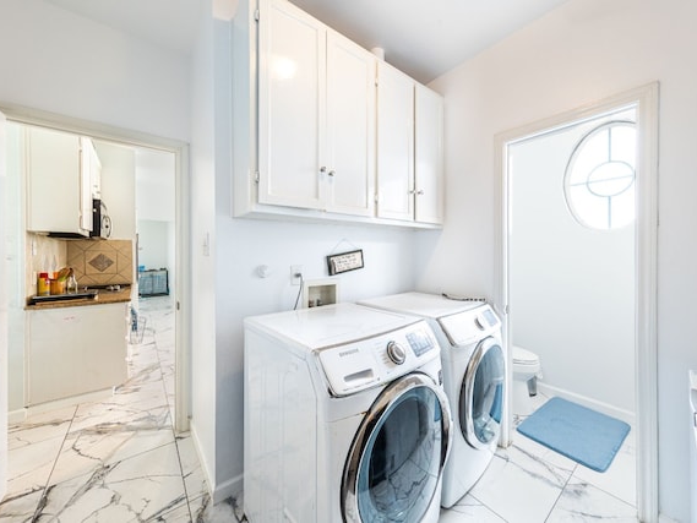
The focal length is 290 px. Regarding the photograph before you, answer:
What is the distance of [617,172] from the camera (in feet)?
7.57

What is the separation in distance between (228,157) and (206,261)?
57 cm

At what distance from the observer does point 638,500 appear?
4.30ft

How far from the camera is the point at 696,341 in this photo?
118 cm

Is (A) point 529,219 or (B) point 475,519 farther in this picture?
(A) point 529,219

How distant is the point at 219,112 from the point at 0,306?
1.42 meters

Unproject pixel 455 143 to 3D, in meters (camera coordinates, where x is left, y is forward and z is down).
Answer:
(-0.76, 2.06, -0.84)

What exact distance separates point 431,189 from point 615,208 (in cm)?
160

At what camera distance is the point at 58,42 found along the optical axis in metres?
1.68

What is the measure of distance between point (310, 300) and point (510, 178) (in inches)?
58.0

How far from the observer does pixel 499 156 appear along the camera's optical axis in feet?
5.93

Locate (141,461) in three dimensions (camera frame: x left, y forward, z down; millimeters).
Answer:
(1218, 1762, 1180)

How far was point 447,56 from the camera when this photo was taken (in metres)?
1.96

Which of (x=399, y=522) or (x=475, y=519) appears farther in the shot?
(x=475, y=519)

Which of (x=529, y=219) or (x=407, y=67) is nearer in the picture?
(x=407, y=67)

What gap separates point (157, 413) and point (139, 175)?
4033 mm

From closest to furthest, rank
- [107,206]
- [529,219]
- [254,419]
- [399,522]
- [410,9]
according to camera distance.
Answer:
[399,522] < [254,419] < [410,9] < [529,219] < [107,206]

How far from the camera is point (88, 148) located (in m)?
2.93

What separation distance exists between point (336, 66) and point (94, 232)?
323cm

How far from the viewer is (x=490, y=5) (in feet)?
5.10

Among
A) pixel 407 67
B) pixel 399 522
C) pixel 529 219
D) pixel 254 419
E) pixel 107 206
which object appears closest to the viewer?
pixel 399 522

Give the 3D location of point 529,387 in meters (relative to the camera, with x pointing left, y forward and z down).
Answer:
(-1.54, 2.43, 1.07)

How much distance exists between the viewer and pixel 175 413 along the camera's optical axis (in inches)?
81.7
